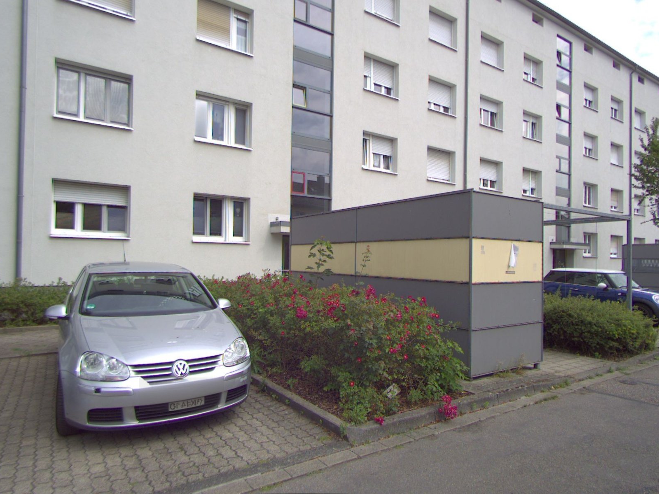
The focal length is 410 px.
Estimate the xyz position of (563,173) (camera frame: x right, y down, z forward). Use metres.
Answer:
(13.14, -3.97, 23.61)

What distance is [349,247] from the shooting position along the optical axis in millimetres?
6893

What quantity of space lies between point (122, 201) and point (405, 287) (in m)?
8.22

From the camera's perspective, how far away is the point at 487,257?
5.29 meters

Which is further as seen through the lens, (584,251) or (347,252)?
(584,251)

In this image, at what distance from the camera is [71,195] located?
9.82 metres

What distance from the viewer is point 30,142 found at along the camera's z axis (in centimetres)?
912

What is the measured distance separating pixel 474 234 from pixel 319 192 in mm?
10405

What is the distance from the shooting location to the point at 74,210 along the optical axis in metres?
9.85

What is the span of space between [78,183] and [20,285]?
2990 millimetres

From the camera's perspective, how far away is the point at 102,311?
16.6ft

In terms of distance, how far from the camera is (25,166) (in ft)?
29.8

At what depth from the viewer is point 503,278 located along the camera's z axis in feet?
17.8

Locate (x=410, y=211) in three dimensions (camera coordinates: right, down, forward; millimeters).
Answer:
(1148, -477, 5810)

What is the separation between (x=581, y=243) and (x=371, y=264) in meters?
20.9

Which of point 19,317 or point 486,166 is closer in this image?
point 19,317

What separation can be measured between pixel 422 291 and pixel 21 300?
770 cm

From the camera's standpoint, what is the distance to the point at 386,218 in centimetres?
617

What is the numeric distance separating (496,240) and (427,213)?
0.93m

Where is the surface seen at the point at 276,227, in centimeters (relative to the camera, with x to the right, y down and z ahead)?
(-161, -56, 1218)

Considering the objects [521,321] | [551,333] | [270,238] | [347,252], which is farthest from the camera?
[270,238]

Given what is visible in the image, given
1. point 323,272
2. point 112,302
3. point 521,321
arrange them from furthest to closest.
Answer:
point 323,272 → point 521,321 → point 112,302

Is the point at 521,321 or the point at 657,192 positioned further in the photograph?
the point at 657,192
